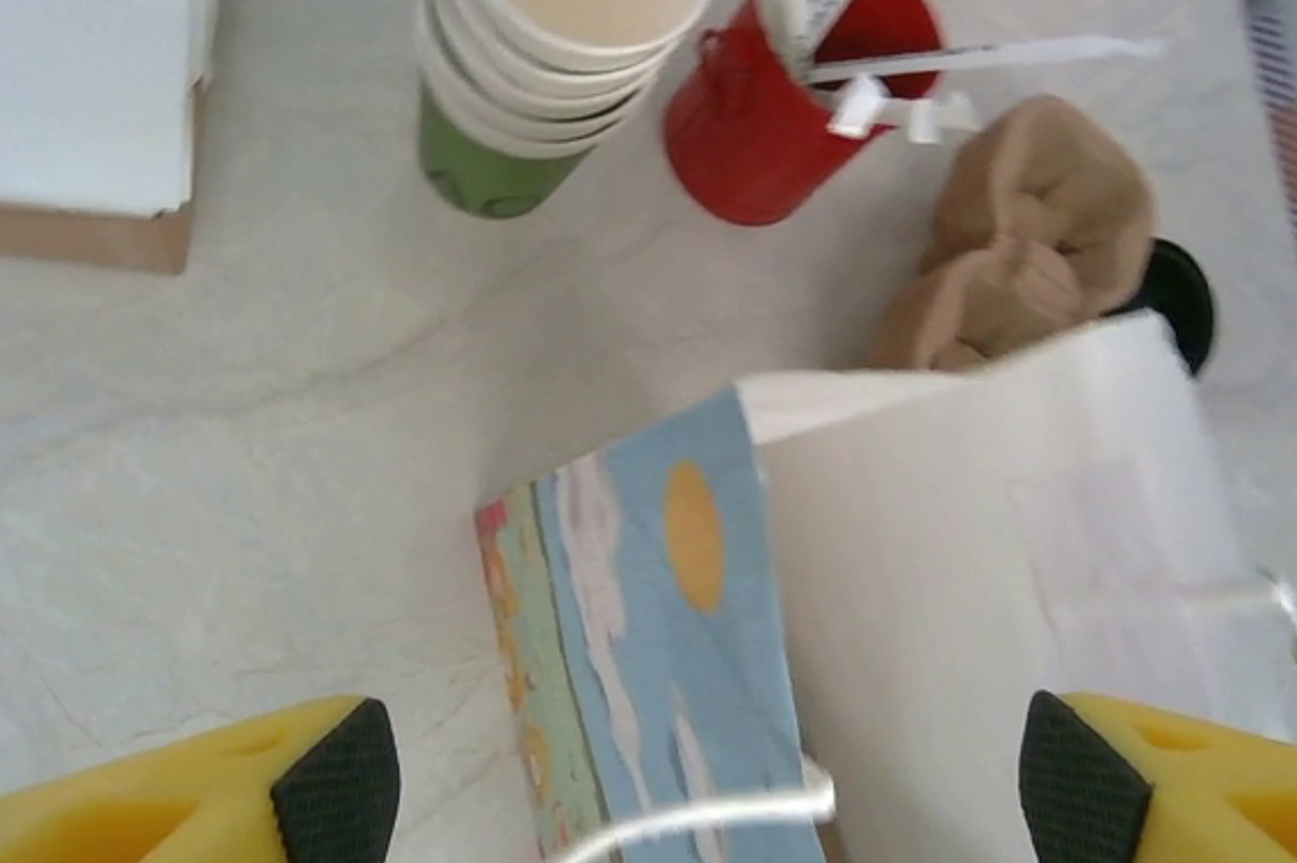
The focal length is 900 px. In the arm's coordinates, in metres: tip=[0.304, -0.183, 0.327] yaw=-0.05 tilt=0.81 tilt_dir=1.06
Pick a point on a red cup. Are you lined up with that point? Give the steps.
Red cup: pixel (752, 149)
Where the gripper would land, going straight down: (384, 661)
Gap right in the image ≈ 0.139 m
Gap up in the image ≈ 0.229 m
Image right, in the arm's axes = (cos(yaw), sin(yaw)) = (cos(-0.05), sin(-0.05)) = (0.999, -0.050)
Image up, in the arm's axes = (-sin(yaw), cos(yaw)) = (0.050, 0.999)
Move = gap right * image right + gap up * image up = 0.139 * (0.999, -0.050) + 0.229 * (0.050, 0.999) = (0.150, 0.222) m
Target = tip + move = (0.304, -0.183) + (0.150, 0.222) = (0.454, 0.039) m
Length of the move = sqrt(0.150^2 + 0.222^2) = 0.268 m
Lined up (within 0.02 m)? 0.268 >= 0.02, so no
